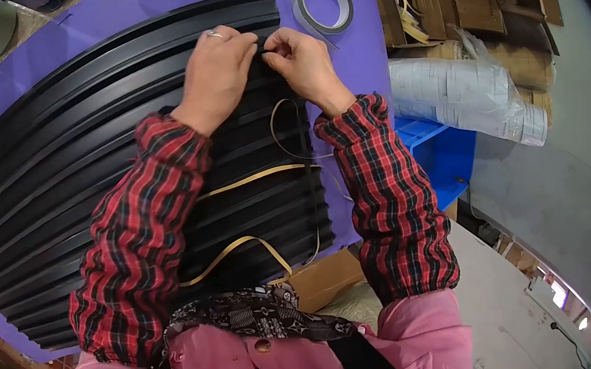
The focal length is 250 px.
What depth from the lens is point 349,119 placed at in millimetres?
238

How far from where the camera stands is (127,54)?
20.4cm

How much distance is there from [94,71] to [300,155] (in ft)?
0.987

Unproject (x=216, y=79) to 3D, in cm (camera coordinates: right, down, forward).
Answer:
(-6.8, -9.5, 19.8)

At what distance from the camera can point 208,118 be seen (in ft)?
0.678

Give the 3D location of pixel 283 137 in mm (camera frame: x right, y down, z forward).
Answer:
(-16, -64, 330)

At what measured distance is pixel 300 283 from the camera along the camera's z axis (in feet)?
3.900

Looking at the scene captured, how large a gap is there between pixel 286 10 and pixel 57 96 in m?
0.321

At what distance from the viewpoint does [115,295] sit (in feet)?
0.489

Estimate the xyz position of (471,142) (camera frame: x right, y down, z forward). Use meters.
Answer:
(1.201, -0.287, 1.329)

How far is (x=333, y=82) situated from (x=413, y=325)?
25.7 cm

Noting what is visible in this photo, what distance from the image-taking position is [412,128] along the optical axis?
113.3 centimetres

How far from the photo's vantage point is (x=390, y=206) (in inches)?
10.33

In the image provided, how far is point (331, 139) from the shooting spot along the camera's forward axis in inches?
10.35

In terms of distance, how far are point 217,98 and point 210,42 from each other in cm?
6.3

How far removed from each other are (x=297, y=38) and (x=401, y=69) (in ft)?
2.971

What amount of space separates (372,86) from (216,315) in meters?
0.423

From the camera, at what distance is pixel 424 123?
1.143m
